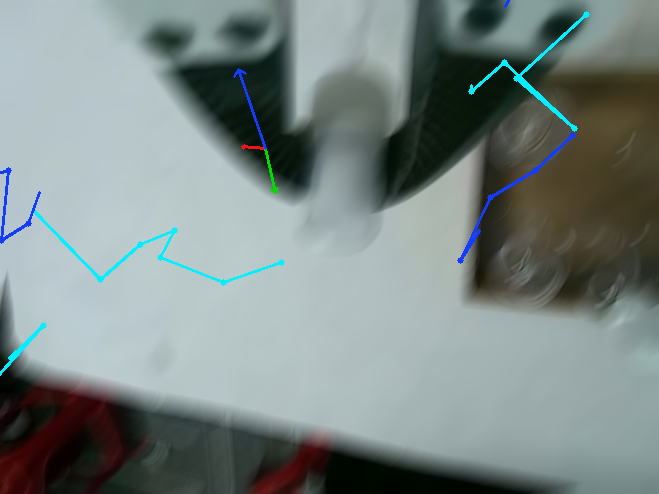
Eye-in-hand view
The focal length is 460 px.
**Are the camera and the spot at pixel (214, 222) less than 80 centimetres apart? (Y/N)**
Y.

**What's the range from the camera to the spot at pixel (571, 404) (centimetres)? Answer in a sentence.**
The range from the camera to the spot at pixel (571, 404) is 42.2 centimetres.

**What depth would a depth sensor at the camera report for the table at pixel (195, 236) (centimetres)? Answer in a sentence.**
The range from the camera to the table at pixel (195, 236) is 45.2 centimetres.

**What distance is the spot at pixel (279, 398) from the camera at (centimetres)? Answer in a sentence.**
In this image, the depth of the spot at pixel (279, 398) is roughly 50.8 centimetres.

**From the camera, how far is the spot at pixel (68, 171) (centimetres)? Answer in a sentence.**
The distance between the camera and the spot at pixel (68, 171) comes out to 45.8 centimetres.

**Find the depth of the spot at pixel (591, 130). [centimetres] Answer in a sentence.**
The camera sees the spot at pixel (591, 130) at a depth of 33.8 centimetres.

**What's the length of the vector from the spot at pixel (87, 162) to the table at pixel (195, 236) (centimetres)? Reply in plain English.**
Straight-line distance, the spot at pixel (87, 162) to the table at pixel (195, 236): 12.5 centimetres.

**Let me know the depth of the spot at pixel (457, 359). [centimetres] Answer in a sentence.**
The spot at pixel (457, 359) lies at roughly 43.4 centimetres from the camera.

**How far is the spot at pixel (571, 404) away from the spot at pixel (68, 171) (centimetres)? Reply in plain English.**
Straight-line distance, the spot at pixel (571, 404) to the spot at pixel (68, 171): 52.3 centimetres.

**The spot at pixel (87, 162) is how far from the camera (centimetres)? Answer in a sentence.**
The camera sees the spot at pixel (87, 162) at a depth of 44.9 centimetres.

